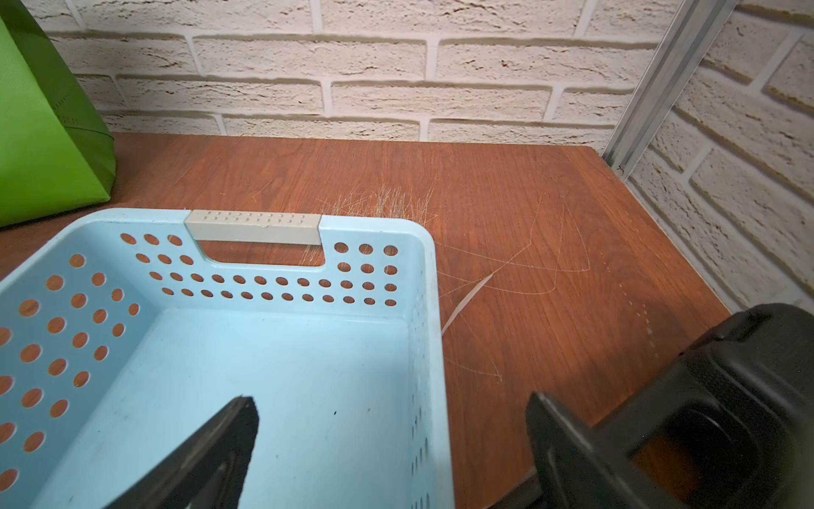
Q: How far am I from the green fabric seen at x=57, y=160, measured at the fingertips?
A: About 15.0 inches straight-line.
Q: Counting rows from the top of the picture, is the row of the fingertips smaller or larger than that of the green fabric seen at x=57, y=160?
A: The row number is larger for the fingertips.
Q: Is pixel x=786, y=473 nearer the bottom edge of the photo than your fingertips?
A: Yes.
